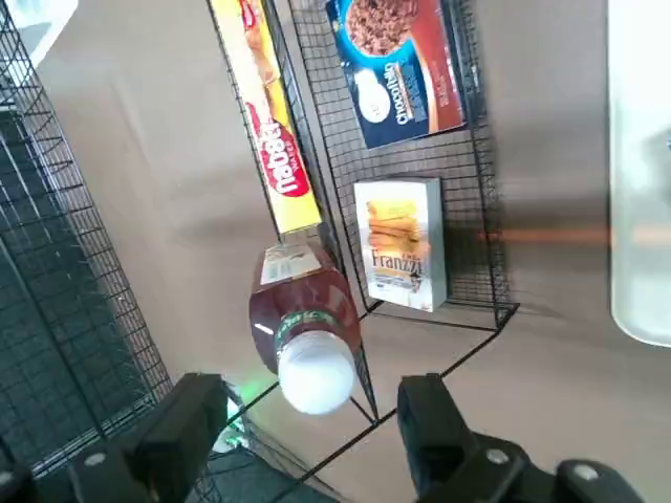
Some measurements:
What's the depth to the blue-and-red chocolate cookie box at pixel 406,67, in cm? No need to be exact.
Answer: 38cm
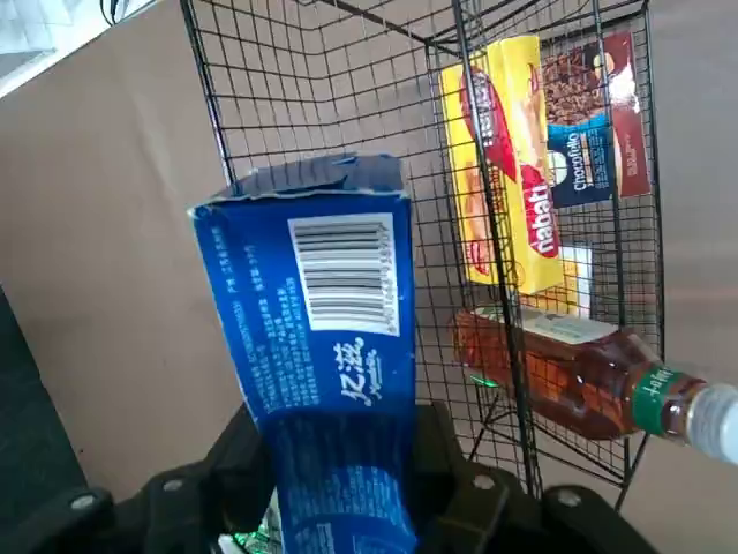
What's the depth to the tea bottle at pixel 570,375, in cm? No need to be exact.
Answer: 31cm
